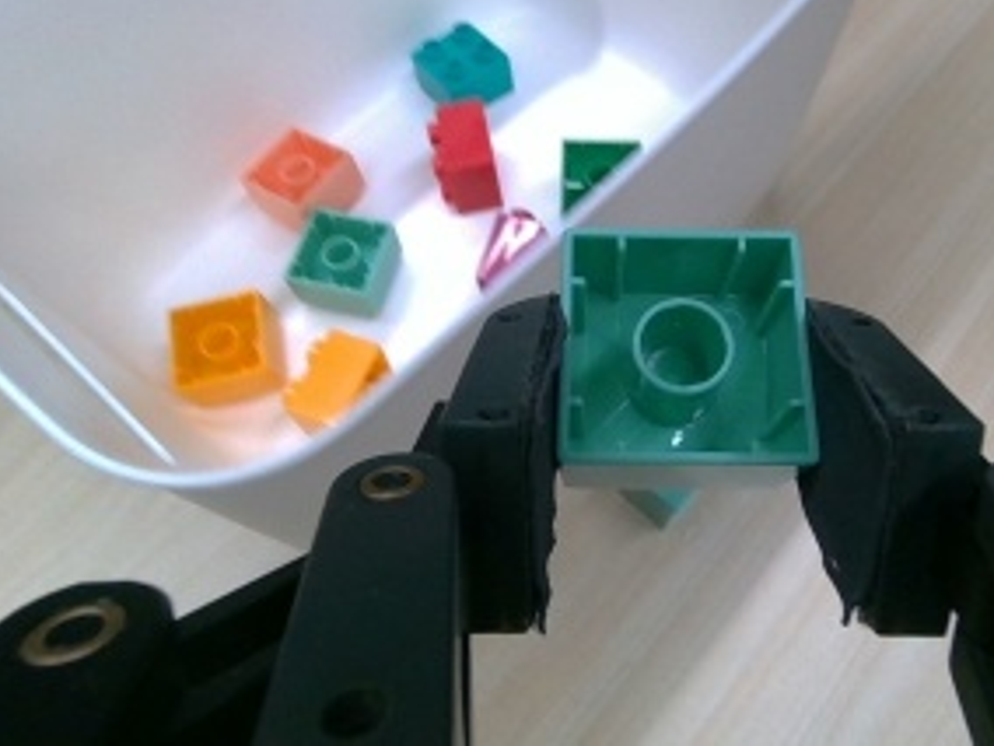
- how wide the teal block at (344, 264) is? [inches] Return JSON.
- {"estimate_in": 1.4}
